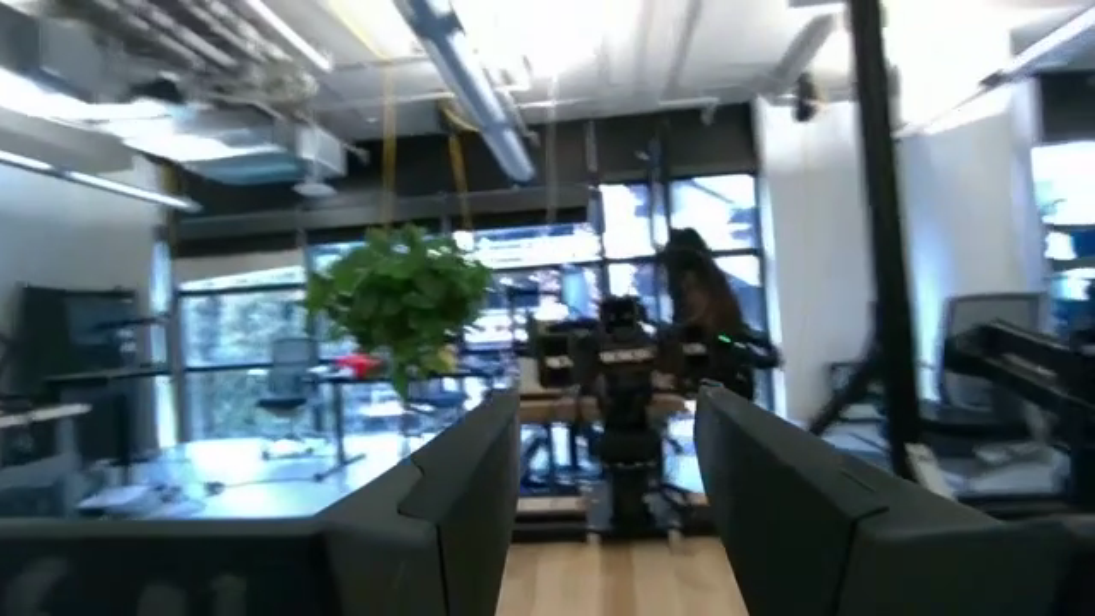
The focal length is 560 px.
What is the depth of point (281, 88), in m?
3.764
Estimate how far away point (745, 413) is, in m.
0.090
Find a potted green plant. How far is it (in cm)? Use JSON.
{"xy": [397, 296], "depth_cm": 62.6}
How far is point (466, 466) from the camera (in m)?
0.072
